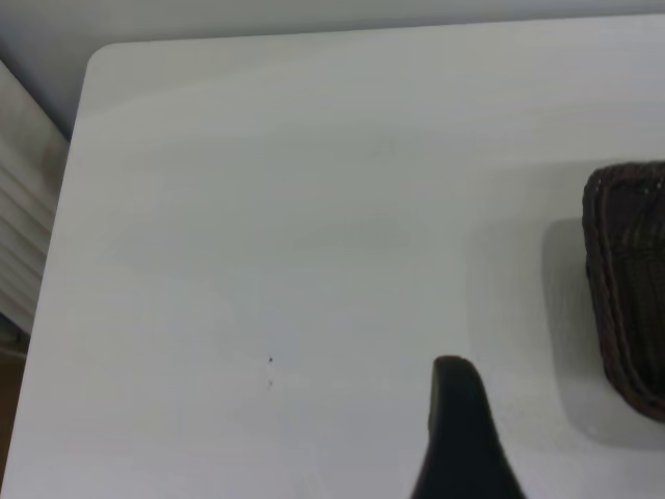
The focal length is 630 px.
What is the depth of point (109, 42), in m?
0.693
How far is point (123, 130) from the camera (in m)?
0.643
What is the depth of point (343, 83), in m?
0.661
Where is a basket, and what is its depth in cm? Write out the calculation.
Position in the image: (624, 194)
Opposite edges: (623, 164), (623, 397)
Span in the image = 397 - 164 = 233 px
True span ≈ 16.9 cm
Depth = focal length · true span / span in the image = 630 · 16.9 / 233 = 45.7 cm
